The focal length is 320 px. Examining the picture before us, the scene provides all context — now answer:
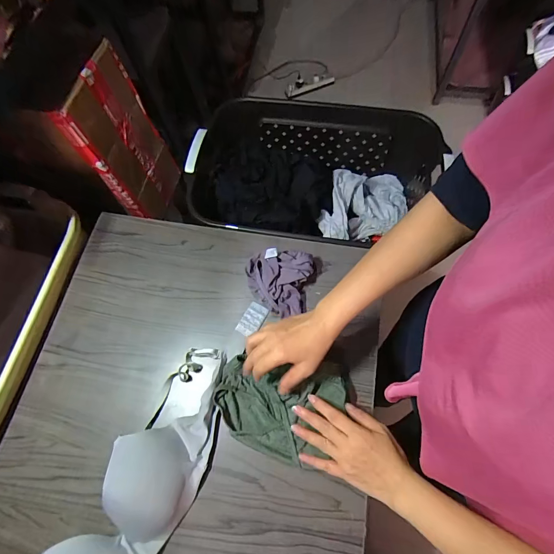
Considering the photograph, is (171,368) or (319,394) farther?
(171,368)

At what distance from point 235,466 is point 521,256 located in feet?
1.573

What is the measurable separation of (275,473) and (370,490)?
14.1 cm

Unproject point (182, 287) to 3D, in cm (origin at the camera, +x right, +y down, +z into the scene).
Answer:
(-18.1, 2.0, 62.0)

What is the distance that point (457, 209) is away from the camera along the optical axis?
0.362 m

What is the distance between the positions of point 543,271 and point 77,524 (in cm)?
65.3

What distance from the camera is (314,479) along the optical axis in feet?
1.564

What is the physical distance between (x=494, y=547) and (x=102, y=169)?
0.840 metres

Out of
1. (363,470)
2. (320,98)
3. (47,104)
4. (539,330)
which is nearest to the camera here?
(539,330)

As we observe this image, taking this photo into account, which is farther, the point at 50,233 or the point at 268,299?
the point at 50,233

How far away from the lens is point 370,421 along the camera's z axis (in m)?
0.466

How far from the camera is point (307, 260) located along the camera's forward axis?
1.895 feet

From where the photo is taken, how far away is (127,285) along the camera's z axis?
2.057ft

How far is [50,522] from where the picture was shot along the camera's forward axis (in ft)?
1.571

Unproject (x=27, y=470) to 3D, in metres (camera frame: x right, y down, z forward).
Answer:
(-0.394, 0.304, 0.510)

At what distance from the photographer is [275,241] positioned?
0.643 metres

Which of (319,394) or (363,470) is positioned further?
(319,394)

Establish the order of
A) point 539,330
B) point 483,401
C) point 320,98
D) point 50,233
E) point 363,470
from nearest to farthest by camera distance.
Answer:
point 539,330 < point 483,401 < point 363,470 < point 50,233 < point 320,98

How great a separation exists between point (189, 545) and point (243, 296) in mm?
382

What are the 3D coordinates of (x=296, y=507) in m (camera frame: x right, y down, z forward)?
(0.029, 0.339, 0.470)

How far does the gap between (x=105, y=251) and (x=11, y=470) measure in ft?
1.286

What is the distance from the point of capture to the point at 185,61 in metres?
1.167

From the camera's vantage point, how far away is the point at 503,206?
0.830ft
